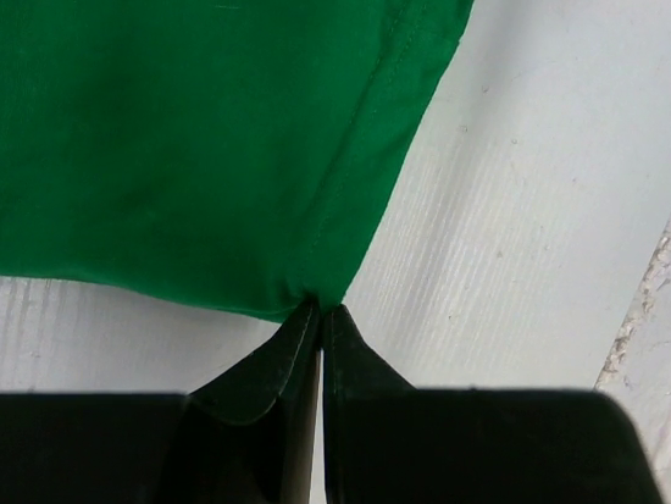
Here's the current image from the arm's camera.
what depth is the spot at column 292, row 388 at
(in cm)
Estimated at 8.4 centimeters.

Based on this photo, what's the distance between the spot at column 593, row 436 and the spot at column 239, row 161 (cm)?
approx 13.3 centimeters

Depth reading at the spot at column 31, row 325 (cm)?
Close to 14.4 centimeters.

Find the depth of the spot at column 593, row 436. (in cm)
Depth: 3.3 centimeters.

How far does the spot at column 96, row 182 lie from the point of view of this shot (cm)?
Close to 13.7 centimeters.

